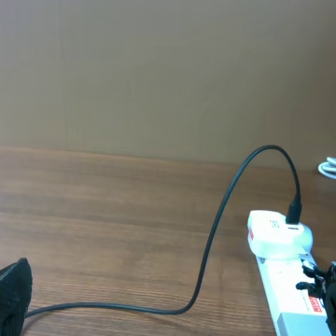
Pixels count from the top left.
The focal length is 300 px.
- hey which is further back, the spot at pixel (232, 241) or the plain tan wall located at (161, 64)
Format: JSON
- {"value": "plain tan wall located at (161, 64)"}
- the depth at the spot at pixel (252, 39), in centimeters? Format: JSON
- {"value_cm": 53.5}
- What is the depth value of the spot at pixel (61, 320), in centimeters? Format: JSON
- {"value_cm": 28.3}
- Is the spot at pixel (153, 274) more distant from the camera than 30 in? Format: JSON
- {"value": false}
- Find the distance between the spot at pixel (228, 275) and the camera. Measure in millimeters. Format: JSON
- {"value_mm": 349}
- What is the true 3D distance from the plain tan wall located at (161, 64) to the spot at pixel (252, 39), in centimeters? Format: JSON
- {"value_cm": 16.9}
